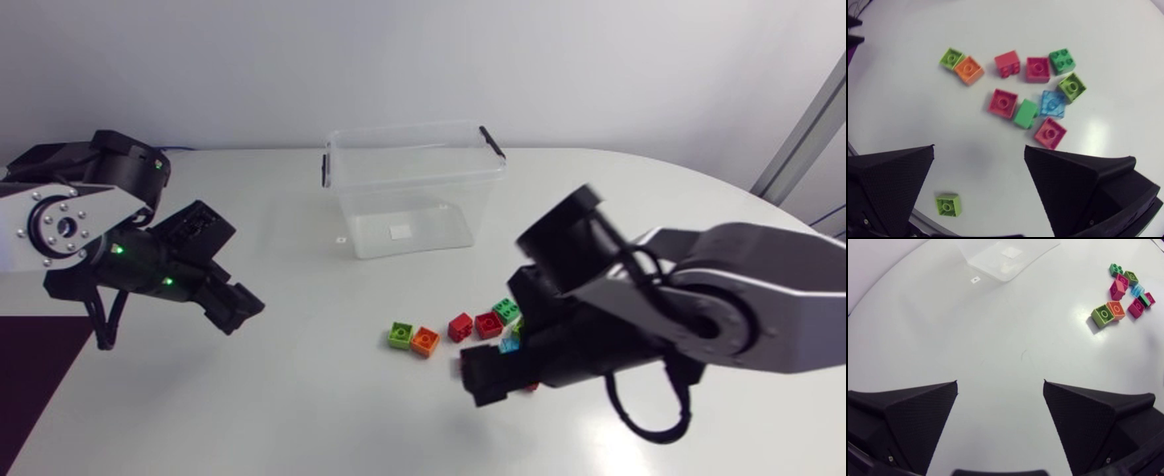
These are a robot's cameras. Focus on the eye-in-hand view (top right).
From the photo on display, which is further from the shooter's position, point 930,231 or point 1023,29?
point 1023,29

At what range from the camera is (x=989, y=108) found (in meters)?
0.194

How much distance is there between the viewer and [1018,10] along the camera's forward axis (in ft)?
0.773

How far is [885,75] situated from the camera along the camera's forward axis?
0.250 metres

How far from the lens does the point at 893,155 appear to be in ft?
0.175

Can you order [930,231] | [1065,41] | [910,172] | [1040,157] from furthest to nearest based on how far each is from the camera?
1. [1065,41]
2. [930,231]
3. [1040,157]
4. [910,172]

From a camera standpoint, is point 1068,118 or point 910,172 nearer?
point 910,172

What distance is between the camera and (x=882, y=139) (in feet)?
0.753

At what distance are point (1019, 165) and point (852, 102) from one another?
475 millimetres

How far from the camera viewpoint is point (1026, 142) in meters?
0.205

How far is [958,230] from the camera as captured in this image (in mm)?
193

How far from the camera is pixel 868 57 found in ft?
0.891

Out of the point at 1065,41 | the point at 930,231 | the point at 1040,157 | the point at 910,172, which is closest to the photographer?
the point at 910,172

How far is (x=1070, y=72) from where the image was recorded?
21.3cm

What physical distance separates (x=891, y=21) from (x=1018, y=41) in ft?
1.327

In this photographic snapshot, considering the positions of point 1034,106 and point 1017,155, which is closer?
point 1034,106

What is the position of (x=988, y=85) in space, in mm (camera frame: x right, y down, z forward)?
(-27, -50, 221)

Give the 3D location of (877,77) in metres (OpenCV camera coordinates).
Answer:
(-0.308, -0.099, 0.253)

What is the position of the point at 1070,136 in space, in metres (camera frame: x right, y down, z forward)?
(0.094, 0.026, 0.200)

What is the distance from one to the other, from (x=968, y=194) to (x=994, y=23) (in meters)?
0.293

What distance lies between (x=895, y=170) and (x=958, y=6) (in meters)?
0.345

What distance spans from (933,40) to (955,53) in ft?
0.277

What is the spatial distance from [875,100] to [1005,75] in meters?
0.300
